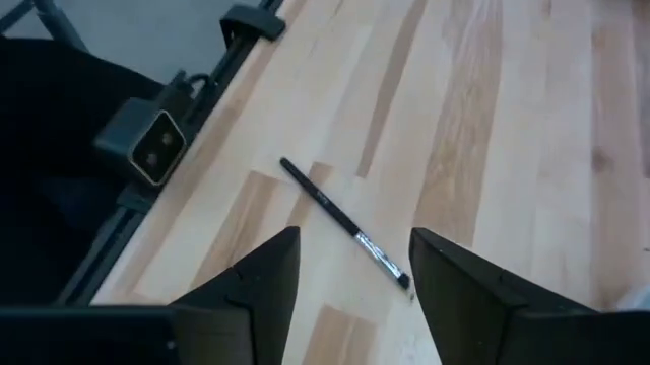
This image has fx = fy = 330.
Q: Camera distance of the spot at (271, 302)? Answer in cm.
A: 7.1 cm
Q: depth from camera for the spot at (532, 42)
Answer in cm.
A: 34.4 cm
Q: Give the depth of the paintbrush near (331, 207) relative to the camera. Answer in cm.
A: 24.8 cm
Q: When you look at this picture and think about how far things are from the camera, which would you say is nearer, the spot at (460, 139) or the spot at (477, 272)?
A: The spot at (477, 272)
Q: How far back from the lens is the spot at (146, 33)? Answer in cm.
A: 152.8 cm
